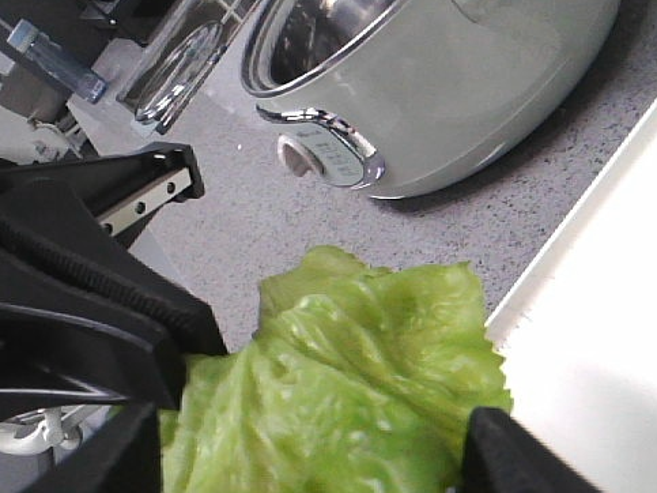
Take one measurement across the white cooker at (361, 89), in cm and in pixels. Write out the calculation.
Physical span: about 19.1 cm
Opposite edges: (246, 89), (570, 89)
Span in the image = 570 - 246 = 324 px
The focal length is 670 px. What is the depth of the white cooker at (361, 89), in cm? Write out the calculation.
Depth = focal length * physical span / span in the image = 670 * 19.1 / 324 = 39.5 cm
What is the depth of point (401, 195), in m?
0.455
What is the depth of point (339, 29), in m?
0.519
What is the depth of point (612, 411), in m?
0.296
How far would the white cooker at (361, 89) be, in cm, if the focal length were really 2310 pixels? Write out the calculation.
Depth = focal length * physical span / span in the image = 2310 * 19.1 / 324 = 136.2 cm
